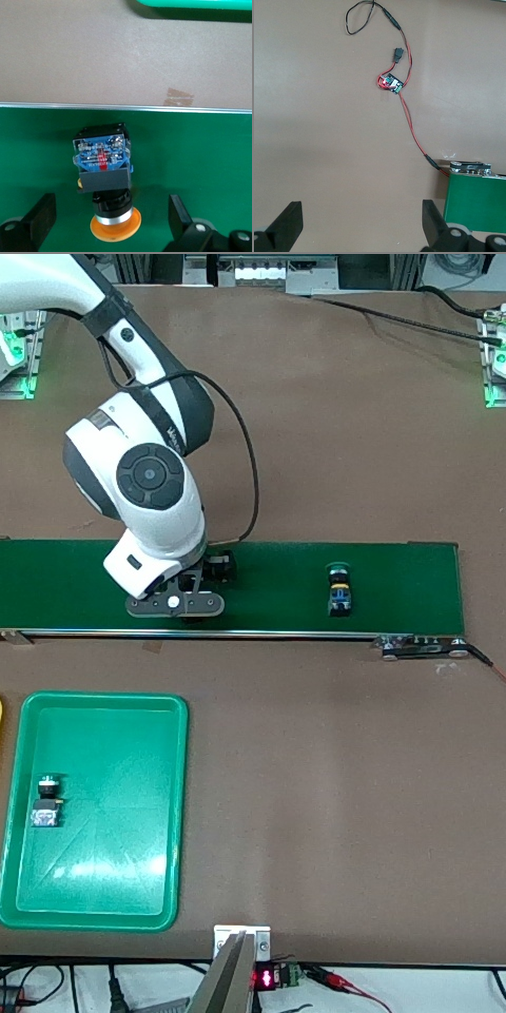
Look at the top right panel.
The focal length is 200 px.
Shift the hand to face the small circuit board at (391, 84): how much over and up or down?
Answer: Right 50 mm, up 145 mm.
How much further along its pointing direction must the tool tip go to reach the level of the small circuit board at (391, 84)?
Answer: Approximately 386 mm.
